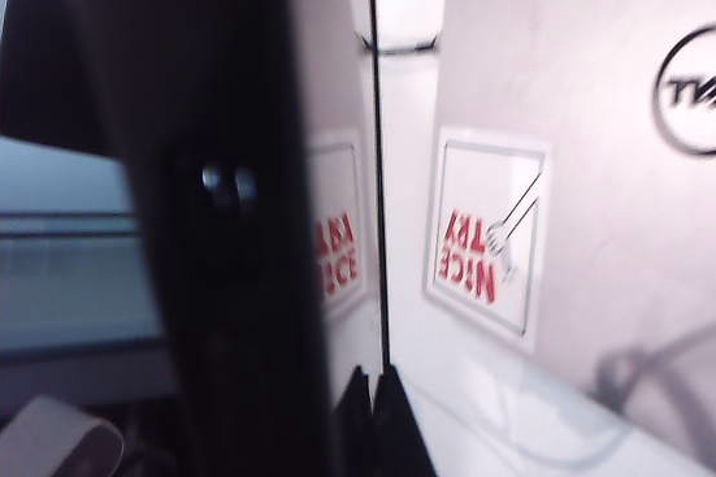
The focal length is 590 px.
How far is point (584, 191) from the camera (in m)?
0.226
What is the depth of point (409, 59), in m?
0.396
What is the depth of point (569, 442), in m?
0.255
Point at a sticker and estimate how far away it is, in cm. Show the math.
Location: (489, 209)
Edge pixels: (478, 324), (496, 134)
Size in the image = √((496 - 478)² + (324 - 134)²) = 191 px
Real size ≈ 9.2 cm
Depth = focal length × real size / size in the image = 590 × 9.2 / 191 = 28.4 cm
